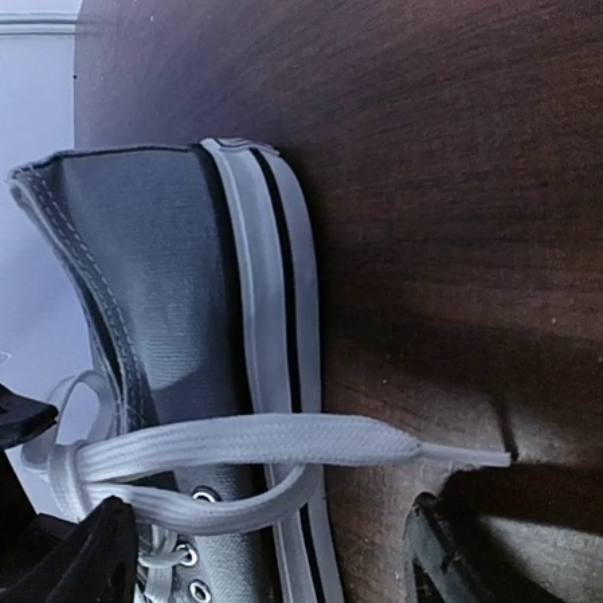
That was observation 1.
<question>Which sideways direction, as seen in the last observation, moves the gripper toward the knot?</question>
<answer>left</answer>
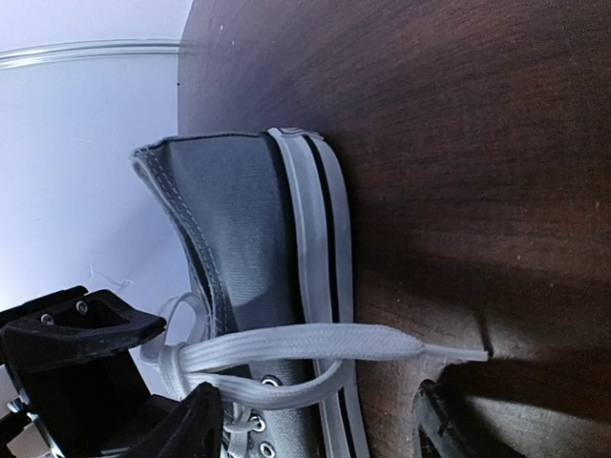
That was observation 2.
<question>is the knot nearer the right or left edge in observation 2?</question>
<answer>left</answer>
